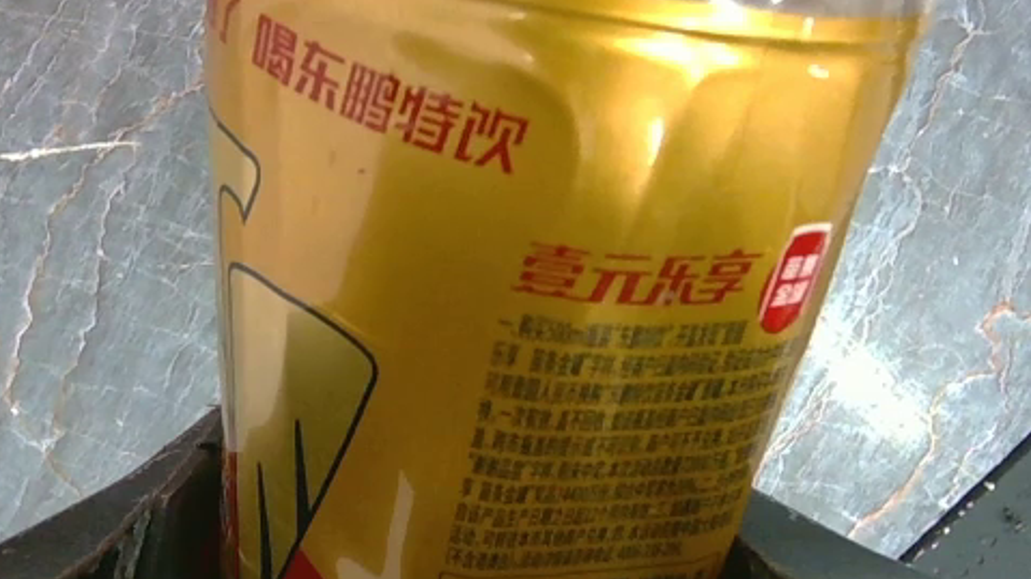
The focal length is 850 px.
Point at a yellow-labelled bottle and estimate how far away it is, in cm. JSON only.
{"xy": [562, 186], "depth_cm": 6.1}
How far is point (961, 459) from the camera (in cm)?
29.2
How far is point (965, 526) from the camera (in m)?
0.293
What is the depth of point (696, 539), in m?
0.084
